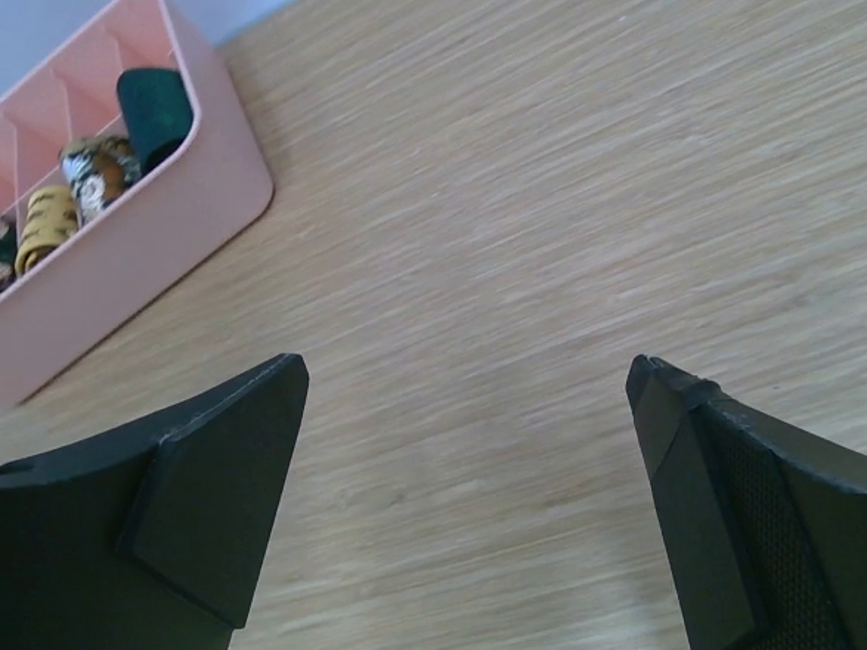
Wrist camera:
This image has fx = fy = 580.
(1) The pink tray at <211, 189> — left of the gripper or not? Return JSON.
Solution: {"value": true}
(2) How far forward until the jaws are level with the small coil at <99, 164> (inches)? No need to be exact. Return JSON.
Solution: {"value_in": 9}
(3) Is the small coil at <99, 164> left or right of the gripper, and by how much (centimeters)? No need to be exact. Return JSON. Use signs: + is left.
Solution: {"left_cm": 25}
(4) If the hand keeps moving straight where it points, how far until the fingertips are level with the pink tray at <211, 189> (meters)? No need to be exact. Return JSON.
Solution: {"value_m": 0.22}
